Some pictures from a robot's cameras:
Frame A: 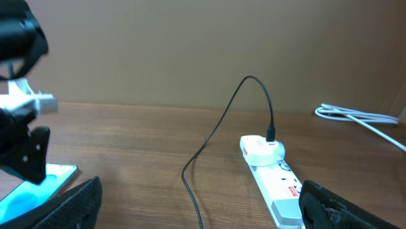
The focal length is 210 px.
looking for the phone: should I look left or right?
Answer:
left
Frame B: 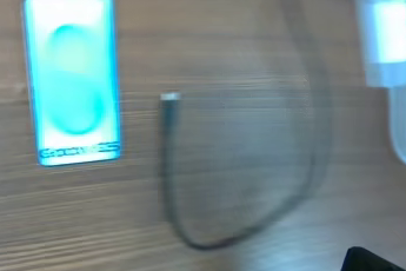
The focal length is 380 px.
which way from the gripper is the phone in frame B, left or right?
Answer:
left
